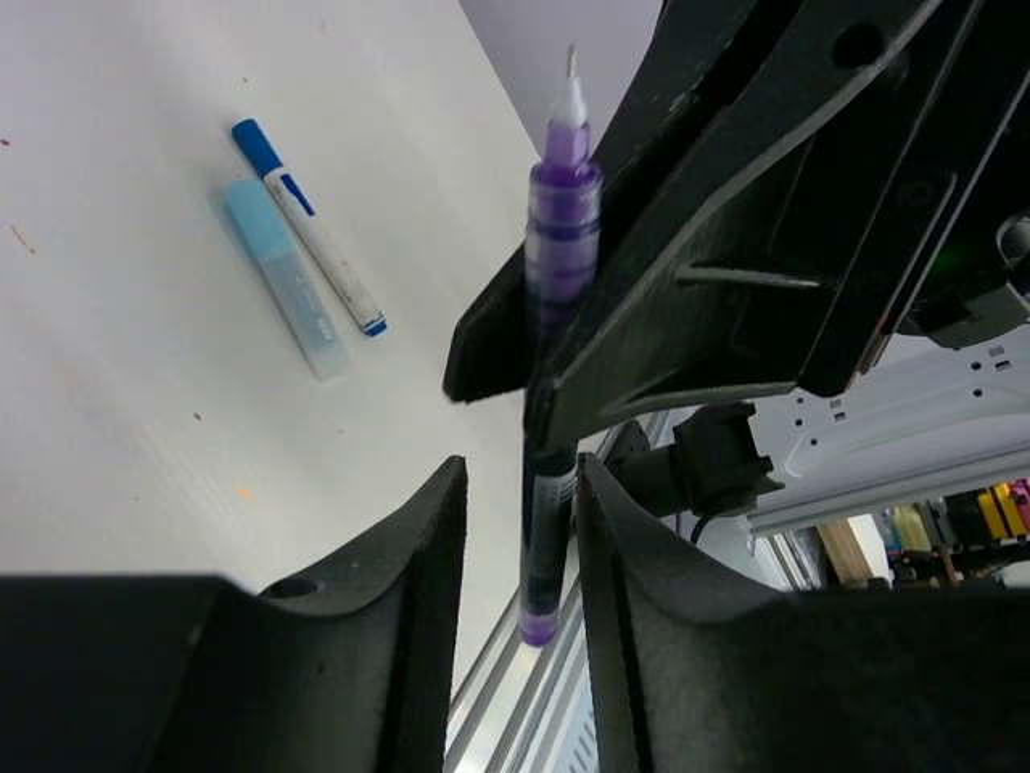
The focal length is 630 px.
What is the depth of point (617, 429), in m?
0.66
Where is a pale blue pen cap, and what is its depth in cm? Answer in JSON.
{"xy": [255, 216], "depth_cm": 34.3}
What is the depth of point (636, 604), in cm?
6.6
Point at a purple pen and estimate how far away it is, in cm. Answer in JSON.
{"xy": [564, 229], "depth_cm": 8.0}
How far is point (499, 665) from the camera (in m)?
0.39
